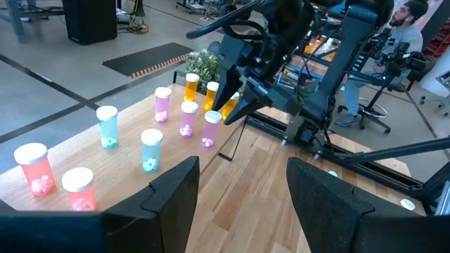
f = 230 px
the cap located at 79,176 relative to gripper (inches; count left and up and forward as positive)	6, -3, 4
gripper lateral delta to the pink bottle located at 30,153 (inches; use signs: + is left)	8
lens-to-pink bottle located at 30,153 distance (inches)	9
